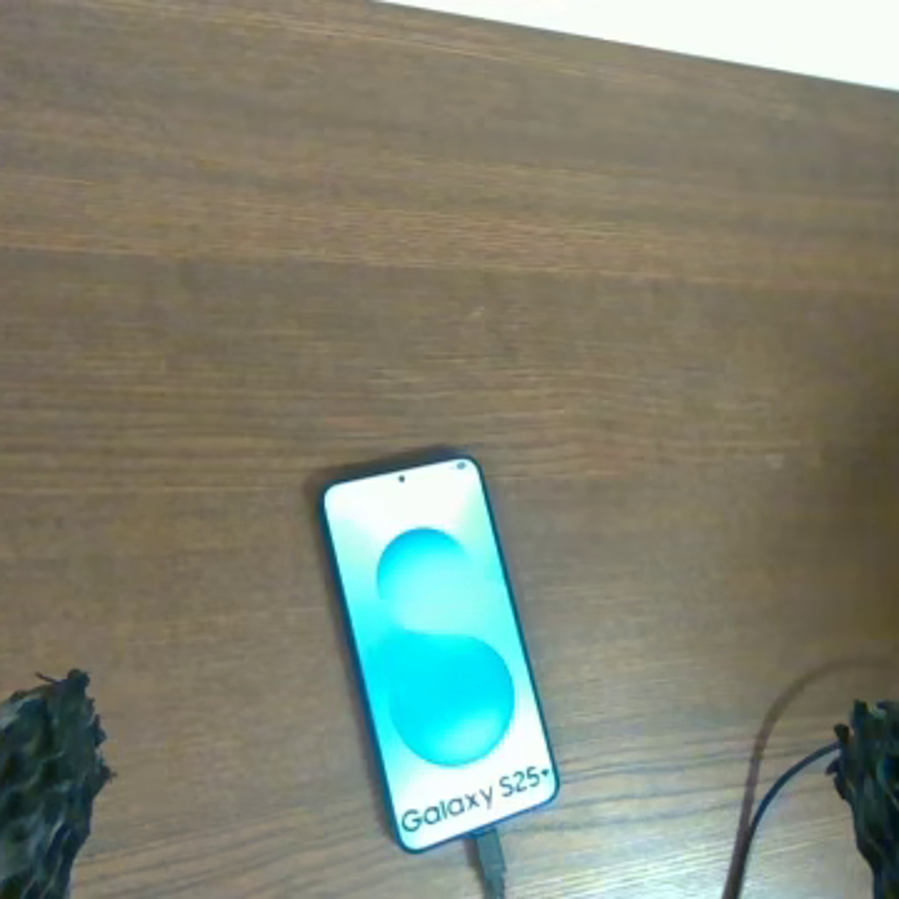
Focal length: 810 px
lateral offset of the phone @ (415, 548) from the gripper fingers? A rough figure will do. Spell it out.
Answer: Left three centimetres.
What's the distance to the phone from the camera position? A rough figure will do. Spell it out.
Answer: Thirty-six centimetres.
